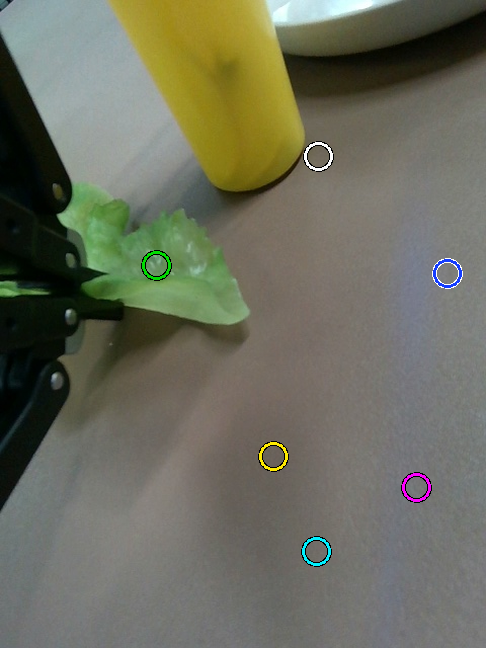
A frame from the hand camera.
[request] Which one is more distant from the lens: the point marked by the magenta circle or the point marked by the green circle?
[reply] The point marked by the green circle.
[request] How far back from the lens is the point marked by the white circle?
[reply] Roughly 164 millimeters.
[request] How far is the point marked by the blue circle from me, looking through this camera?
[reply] Roughly 116 millimeters.
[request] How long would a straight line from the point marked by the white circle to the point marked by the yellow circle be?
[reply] Roughly 123 millimeters.
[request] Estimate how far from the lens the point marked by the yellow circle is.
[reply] Roughly 109 millimeters.
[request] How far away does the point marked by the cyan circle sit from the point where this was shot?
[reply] Roughly 93 millimeters.
